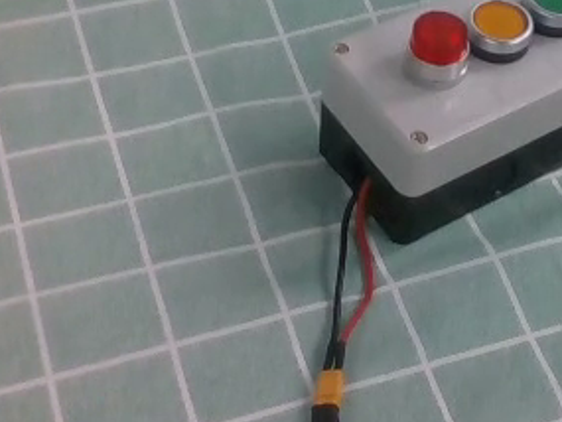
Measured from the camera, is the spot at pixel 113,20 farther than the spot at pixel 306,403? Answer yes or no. Yes.
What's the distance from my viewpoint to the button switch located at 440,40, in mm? 483
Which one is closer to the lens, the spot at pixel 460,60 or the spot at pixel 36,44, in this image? spot at pixel 460,60
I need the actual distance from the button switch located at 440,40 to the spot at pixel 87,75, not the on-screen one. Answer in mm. 186
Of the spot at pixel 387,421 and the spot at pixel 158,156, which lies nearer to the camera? spot at pixel 387,421
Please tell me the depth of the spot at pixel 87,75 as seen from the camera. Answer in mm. 582
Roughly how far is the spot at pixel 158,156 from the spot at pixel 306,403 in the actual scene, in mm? 142
